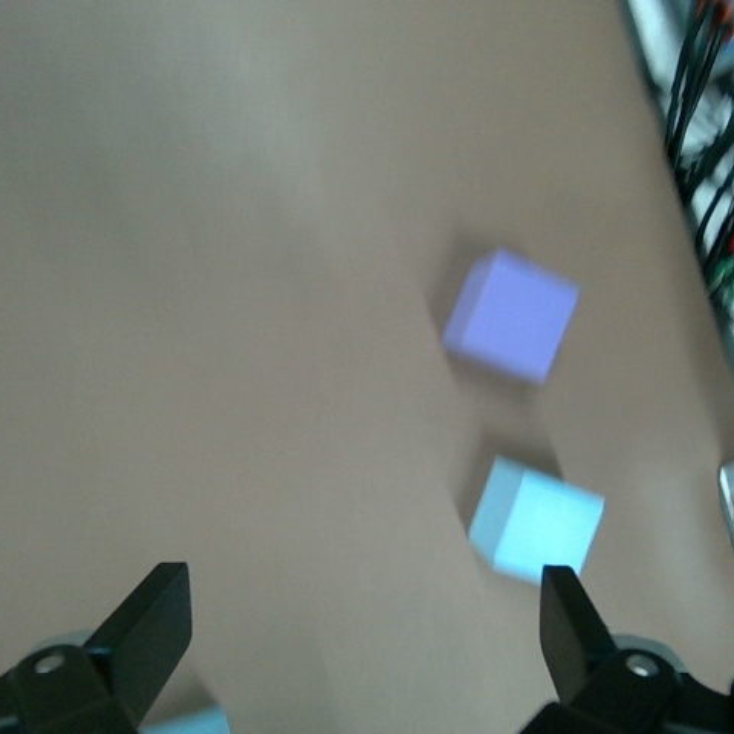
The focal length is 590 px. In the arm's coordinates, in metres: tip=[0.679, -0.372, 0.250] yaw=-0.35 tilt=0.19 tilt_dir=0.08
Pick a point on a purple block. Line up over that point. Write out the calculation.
Purple block: pixel (514, 306)
Spot straight below the gripper: (327, 459)
Gap right in the image ≈ 0.116 m
Gap up in the image ≈ 0.100 m
Image right, in the arm's axes = (cos(yaw), sin(yaw)) = (cos(-0.35), sin(-0.35)) = (0.939, -0.343)
Image up, in the arm's axes = (-sin(yaw), cos(yaw)) = (0.343, 0.939)
Move = gap right * image right + gap up * image up = 0.116 * (0.939, -0.343) + 0.100 * (0.343, 0.939) = (0.143, 0.054) m
New position = tip + move = (0.679, -0.372) + (0.143, 0.054) = (0.822, -0.318) m
Distance to move = sqrt(0.143^2 + 0.054^2) = 0.153 m
Already lined up (within 0.02 m)? 0.153 >= 0.02, so no
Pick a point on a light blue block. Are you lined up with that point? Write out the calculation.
Light blue block: pixel (535, 520)
Spot straight below the gripper: (327, 459)
Gap right in the image ≈ 0.129 m
Gap up in the image ≈ -0.037 m
Image right, in the arm's axes = (cos(yaw), sin(yaw)) = (cos(-0.35), sin(-0.35)) = (0.939, -0.343)
Image up, in the arm's axes = (-sin(yaw), cos(yaw)) = (0.343, 0.939)
Move = gap right * image right + gap up * image up = 0.129 * (0.939, -0.343) + (-0.037) * (0.343, 0.939) = (0.108, -0.079) m
New position = tip + move = (0.679, -0.372) + (0.108, -0.079) = (0.787, -0.451) m
Distance to move = sqrt(0.108^2 + (-0.079)^2) = 0.134 m
Lined up (within 0.02 m)? 0.134 >= 0.02, so no
